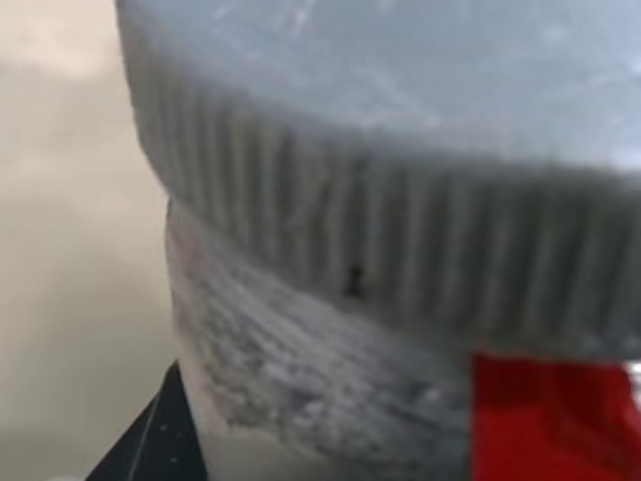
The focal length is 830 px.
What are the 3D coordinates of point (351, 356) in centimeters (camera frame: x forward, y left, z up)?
(5.2, -0.2, -0.7)

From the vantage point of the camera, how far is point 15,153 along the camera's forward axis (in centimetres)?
31.7

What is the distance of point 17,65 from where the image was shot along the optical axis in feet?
1.20

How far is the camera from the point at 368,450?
5.2 centimetres

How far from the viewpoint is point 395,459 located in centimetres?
5.2

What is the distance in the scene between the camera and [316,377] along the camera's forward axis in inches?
2.07

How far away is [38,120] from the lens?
0.34 metres

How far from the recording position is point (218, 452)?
59mm

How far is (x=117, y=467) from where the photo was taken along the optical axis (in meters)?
0.07

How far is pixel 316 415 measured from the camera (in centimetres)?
5.3
